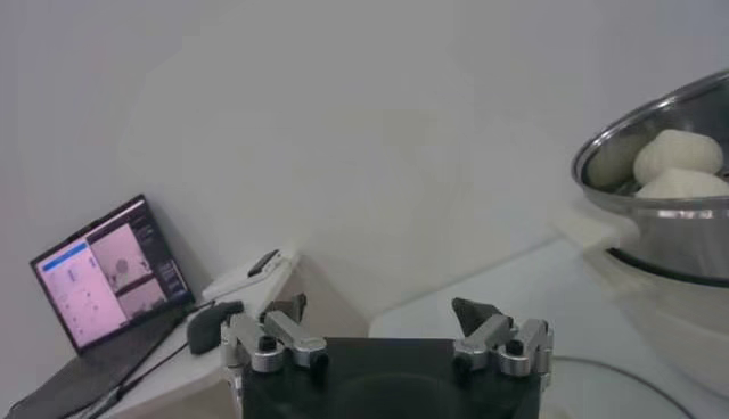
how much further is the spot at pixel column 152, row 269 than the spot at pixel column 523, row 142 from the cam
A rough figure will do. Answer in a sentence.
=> It's 5 inches deeper.
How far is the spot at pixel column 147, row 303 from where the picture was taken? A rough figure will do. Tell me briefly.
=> Estimated at 31 inches.
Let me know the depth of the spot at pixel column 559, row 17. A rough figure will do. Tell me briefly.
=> Looks like 23 inches.
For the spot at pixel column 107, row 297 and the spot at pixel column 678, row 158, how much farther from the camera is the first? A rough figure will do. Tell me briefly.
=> Around 17 inches deeper.
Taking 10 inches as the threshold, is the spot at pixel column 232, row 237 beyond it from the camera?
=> Yes.
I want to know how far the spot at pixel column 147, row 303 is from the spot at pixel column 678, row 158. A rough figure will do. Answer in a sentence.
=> The distance is about 36 inches.
